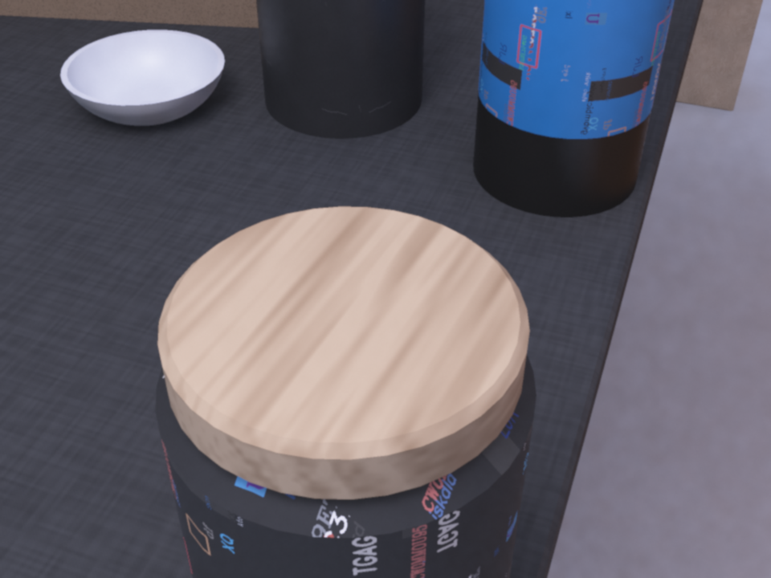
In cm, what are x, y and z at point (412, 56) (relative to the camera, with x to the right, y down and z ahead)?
(1.3, -11.2, 46.2)

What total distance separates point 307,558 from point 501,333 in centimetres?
5.6

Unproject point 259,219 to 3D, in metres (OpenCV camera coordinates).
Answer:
(-0.055, -0.030, 0.418)

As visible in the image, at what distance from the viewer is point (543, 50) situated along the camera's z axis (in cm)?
37.3

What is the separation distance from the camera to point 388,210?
0.215 m

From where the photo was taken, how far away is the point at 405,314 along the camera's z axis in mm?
189

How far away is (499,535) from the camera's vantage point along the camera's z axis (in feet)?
0.652

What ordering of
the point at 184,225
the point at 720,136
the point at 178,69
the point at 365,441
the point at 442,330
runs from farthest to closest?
1. the point at 720,136
2. the point at 178,69
3. the point at 184,225
4. the point at 442,330
5. the point at 365,441

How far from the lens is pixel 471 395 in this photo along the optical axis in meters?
0.172

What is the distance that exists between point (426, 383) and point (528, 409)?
31 millimetres

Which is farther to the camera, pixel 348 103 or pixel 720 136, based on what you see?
pixel 720 136

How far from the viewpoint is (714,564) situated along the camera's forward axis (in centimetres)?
105.4

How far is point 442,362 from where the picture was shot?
0.586 ft

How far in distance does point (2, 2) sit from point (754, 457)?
982 mm

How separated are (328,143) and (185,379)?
304 millimetres

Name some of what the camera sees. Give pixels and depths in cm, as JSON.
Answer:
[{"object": "bowl", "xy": [144, 75], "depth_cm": 50.7}]

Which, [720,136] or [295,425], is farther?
[720,136]

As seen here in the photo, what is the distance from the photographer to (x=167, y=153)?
1.505ft
